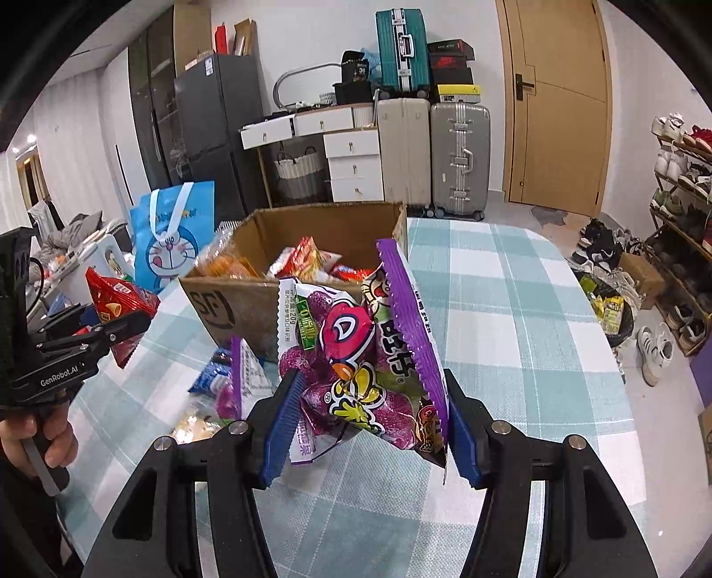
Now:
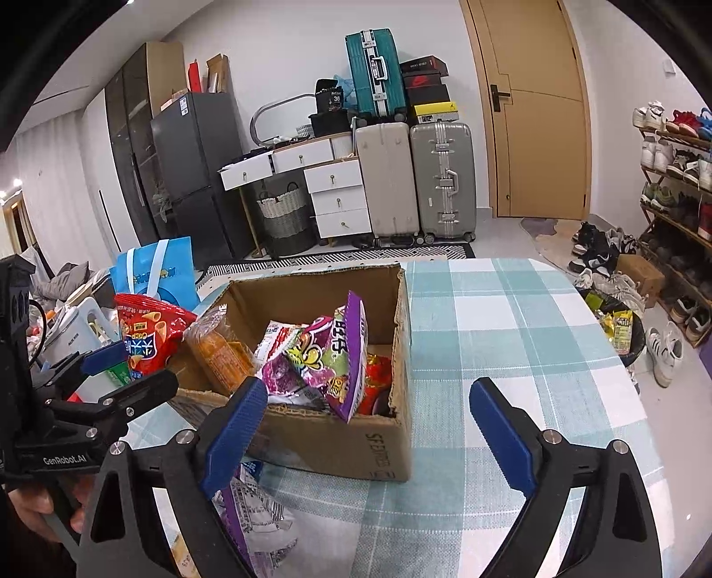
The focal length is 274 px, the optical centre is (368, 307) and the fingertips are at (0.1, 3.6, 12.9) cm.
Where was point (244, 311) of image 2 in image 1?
[264, 238]
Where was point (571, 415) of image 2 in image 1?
[544, 351]
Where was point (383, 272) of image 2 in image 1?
[388, 207]
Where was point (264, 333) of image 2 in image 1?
[277, 256]
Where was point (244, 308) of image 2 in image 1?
[264, 235]
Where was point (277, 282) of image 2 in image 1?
[297, 210]
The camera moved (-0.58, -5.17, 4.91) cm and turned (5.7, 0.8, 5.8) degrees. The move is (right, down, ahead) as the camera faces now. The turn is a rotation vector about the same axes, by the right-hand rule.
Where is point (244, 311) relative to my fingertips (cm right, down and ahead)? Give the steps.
Same point in image 1: (264, 238)
Lens distortion: too large to triangulate
Depth ≈ 30.4 cm
Right of the camera ≈ -14.9 cm
Down from the camera ≈ 0.4 cm
From the fingertips = (right, down, depth) − fingertips = (-14.9, 0.4, 30.4) − (0.1, 3.6, 12.9) = (-15.0, -3.2, 17.5) cm
If I closed now, would that point be between the fingertips? no
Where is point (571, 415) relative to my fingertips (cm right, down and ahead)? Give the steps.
Same point in image 1: (544, 351)
Lens distortion: too large to triangulate
Depth ≈ 19.7 cm
Right of the camera ≈ 19.7 cm
Down from the camera ≈ 10.5 cm
From the fingertips = (right, down, depth) − fingertips = (19.7, 10.5, 19.7) − (0.1, 3.6, 12.9) = (19.6, 6.9, 6.8) cm
If I closed now, would that point be between the fingertips? no
